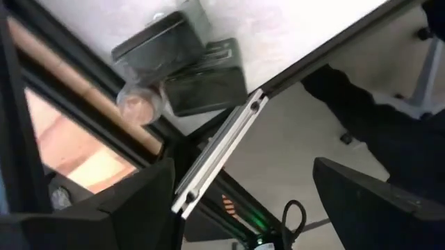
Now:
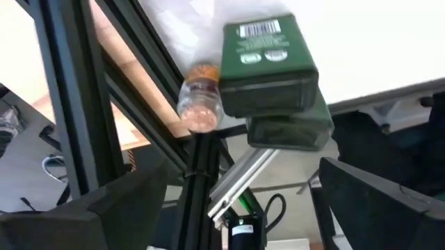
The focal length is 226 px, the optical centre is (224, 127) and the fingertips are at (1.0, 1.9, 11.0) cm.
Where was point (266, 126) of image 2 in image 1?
[177, 88]
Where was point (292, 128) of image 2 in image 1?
[204, 84]
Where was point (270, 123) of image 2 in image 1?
[180, 84]
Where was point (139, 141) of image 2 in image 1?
[125, 167]
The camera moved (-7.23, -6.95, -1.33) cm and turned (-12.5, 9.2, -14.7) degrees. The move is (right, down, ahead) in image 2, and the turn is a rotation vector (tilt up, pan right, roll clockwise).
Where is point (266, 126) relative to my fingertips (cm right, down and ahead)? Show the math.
Match in image 1: (177, 88)
Lens distortion: small
With the camera's turn undone = (177, 88) rotated by (12.5, -9.2, 14.7) degrees = (153, 14)
Parallax in x = 153 − 266 = -113 px
Pixels from centre = 153 − 224 = -71 px
Depth = (focal length × move right − pixels from centre × move ahead) ÷ parallax = (226 × (-7.23) − (-71) × (-1.33)) ÷ (-113) = (-1633.98 − 94.43) ÷ (-113) = -1728.41 ÷ (-113) = 15.3 cm
Right of the camera = (x − centre x) × depth ÷ focal length = (266 − 224) × 15.3 ÷ 226 = 2.8 cm
Down from the camera = (y − centre y) × depth ÷ focal length = (126 − 127) × 15.3 ÷ 226 = -0.1 cm
From the fingertips = (right, down, depth) − fingertips = (2.8, -0.1, 15.3) − (1.0, 1.9, 11.0) = (1.8, -2.0, 4.3) cm
Between the fingers? no
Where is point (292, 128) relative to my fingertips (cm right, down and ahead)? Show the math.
Match in image 1: (204, 84)
Lens distortion: small
With the camera's turn undone = (204, 84) rotated by (12.5, -9.2, 14.7) degrees = (184, 19)
Parallax in y = 19 − 128 = -109 px
Pixels from centre = 19 − 127 = -108 px
Depth = (focal length × move down − pixels from centre × move ahead) ÷ parallax = (226 × (-6.95) − (-108) × (-1.33)) ÷ (-109) = (-1570.7 − 143.64) ÷ (-109) = -1714.34 ÷ (-109) = 15.7 cm
Right of the camera = (x − centre x) × depth ÷ focal length = (292 − 224) × 15.7 ÷ 226 = 4.7 cm
Down from the camera = (y − centre y) × depth ÷ focal length = (128 − 127) × 15.7 ÷ 226 = 0.1 cm
From the fingertips = (right, down, depth) − fingertips = (4.7, 0.1, 15.7) − (1.0, 1.9, 11.0) = (3.7, -1.8, 4.7) cm
Between the fingers? no
